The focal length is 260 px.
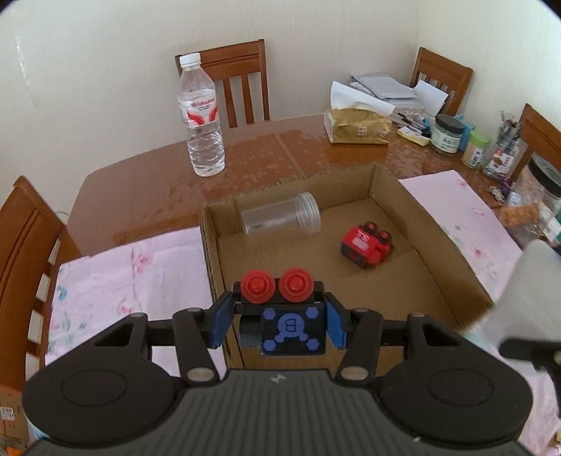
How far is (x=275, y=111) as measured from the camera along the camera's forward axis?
3.926 ft

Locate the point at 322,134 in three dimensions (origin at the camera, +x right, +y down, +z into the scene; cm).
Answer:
(9.8, -21.9, 53.2)

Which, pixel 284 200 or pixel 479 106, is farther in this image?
pixel 479 106

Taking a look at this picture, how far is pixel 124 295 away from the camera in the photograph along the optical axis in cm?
29.4

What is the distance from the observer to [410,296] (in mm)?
264

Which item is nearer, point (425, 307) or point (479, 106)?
point (425, 307)

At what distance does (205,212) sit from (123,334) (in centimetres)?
21.9

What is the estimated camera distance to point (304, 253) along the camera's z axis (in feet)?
1.038

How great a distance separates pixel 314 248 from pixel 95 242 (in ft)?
1.167

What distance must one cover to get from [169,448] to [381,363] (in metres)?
0.237

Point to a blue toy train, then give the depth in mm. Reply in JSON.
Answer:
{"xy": [291, 328], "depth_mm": 126}

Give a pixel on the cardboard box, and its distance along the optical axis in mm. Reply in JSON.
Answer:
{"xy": [393, 196], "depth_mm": 324}

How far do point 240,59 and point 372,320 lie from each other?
3.750 ft

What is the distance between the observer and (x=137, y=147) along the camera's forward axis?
1.081 metres

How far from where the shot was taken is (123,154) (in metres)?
1.078

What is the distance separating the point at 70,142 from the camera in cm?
90.6

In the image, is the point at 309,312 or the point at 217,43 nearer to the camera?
the point at 309,312

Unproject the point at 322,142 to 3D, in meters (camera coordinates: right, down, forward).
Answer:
(0.091, -0.191, 0.510)

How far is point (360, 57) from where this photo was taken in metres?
1.073
